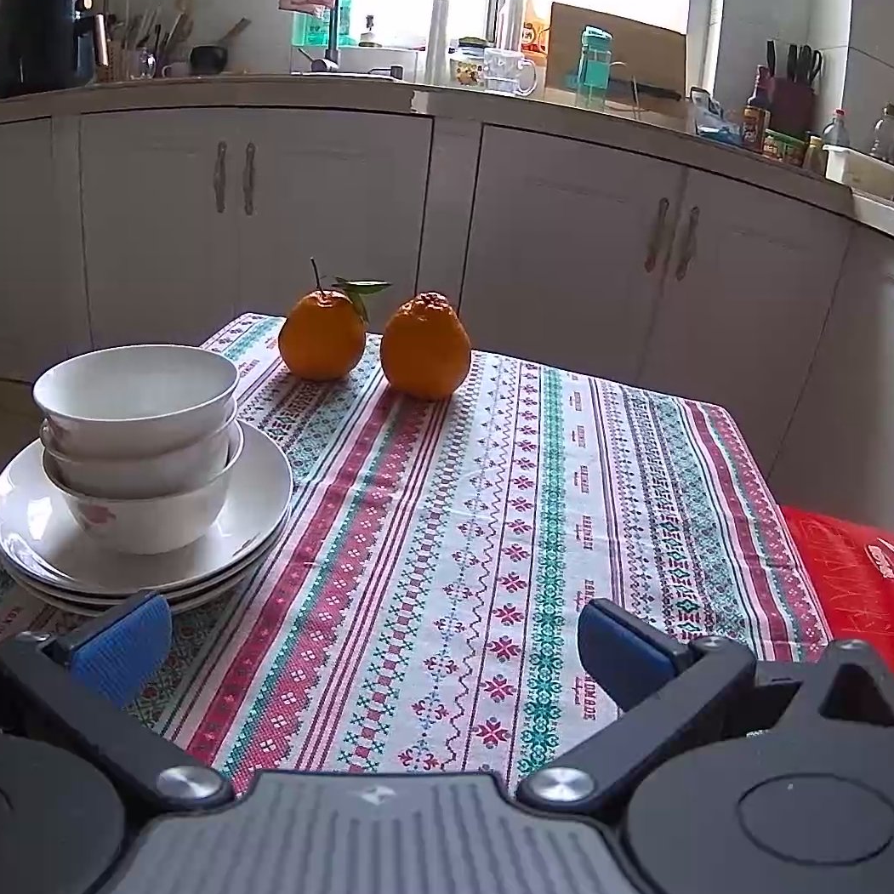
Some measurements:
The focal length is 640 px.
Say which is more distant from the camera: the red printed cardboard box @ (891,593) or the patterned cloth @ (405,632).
The red printed cardboard box is more distant.
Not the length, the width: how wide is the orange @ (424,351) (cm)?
Best guess: 7.8cm.
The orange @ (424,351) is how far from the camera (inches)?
The camera is 21.1in from the orange @ (424,351).
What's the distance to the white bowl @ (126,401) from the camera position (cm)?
I'd say 35.2cm.
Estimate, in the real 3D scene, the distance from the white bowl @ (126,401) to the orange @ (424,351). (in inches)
They're about 10.6in apart.
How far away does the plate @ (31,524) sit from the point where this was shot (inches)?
Its depth is about 13.3in.
